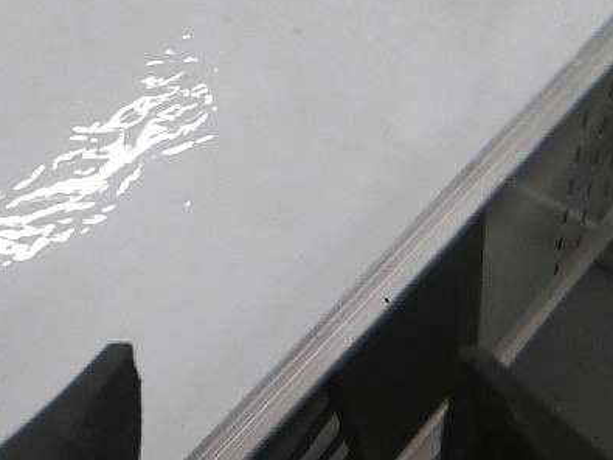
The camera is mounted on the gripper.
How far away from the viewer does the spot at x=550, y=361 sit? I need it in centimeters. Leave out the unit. 119.3
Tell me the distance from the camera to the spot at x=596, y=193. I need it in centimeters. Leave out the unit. 71.5
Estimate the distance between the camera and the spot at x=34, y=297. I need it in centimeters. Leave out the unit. 27.0
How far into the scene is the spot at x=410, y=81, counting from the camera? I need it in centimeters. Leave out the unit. 34.2
